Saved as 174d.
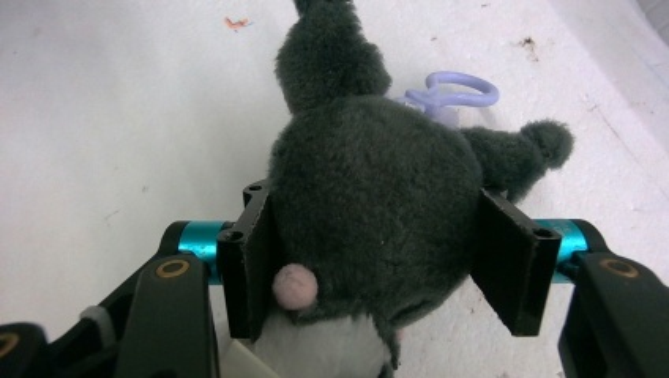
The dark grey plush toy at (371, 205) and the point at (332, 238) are 1.0 cm apart.
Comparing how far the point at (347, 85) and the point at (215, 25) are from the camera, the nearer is the point at (347, 85).
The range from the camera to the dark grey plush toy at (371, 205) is 6.7 cm.
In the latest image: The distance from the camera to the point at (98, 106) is 15.2 cm.
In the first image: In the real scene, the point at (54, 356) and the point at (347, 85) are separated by 7.5 cm, point to point.
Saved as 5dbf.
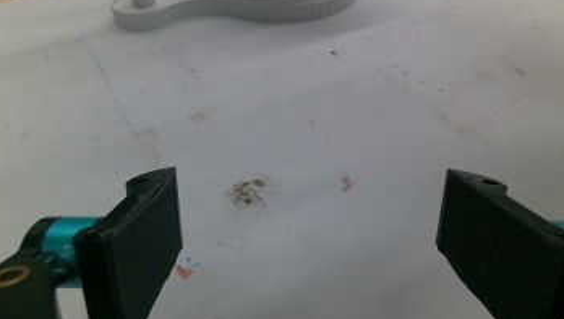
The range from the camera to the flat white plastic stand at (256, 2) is 32.8 cm.
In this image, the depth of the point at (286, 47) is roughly 31.0 cm.
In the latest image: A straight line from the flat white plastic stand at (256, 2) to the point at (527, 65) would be 24.0 cm long.
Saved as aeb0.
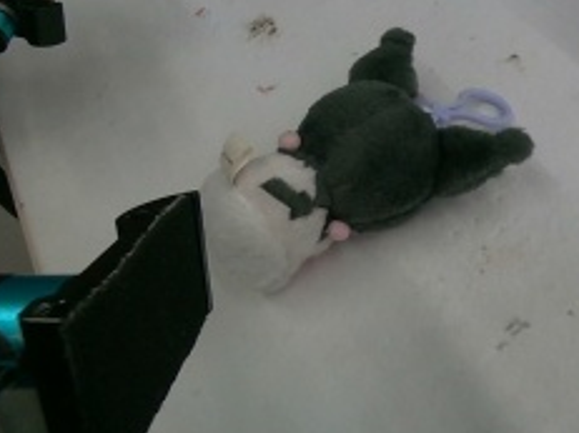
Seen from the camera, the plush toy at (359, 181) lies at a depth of 20.4 cm.
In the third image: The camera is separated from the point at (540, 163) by 22.9 cm.
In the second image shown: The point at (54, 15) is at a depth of 34.6 cm.
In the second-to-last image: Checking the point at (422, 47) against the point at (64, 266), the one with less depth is the point at (64, 266).
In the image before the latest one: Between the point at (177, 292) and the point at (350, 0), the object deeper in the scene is the point at (350, 0).
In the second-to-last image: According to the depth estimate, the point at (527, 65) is 30.0 cm from the camera.
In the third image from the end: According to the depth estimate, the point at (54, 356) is 5.3 cm from the camera.
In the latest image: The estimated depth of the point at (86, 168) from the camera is 32.1 cm.
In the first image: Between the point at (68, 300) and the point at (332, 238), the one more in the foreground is the point at (332, 238).
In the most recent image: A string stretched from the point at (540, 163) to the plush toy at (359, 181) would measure 8.9 cm.
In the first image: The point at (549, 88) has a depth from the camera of 15.0 cm.
